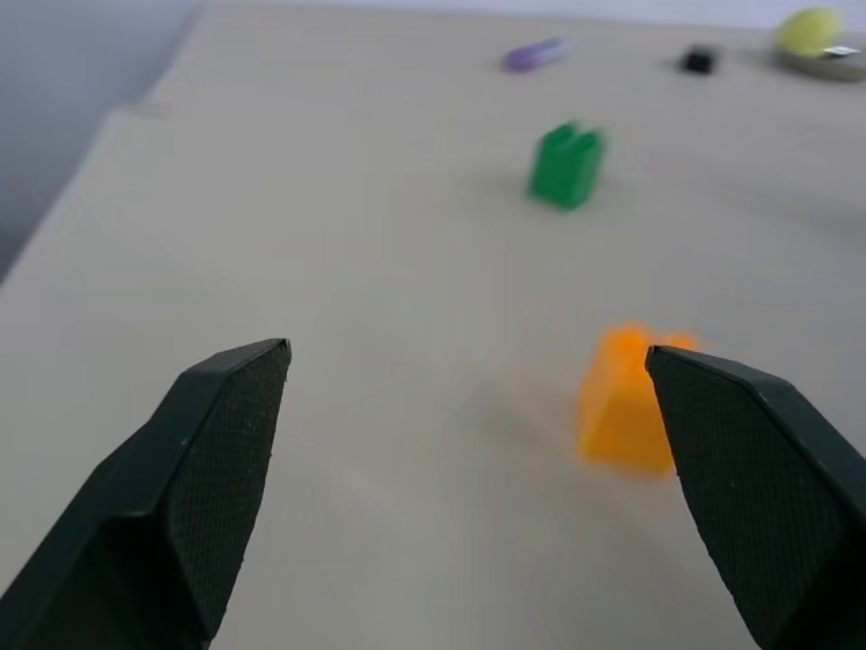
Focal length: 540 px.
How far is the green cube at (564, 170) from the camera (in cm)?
32.3
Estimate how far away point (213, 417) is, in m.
0.068
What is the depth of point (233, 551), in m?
0.073
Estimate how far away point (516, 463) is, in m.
0.170
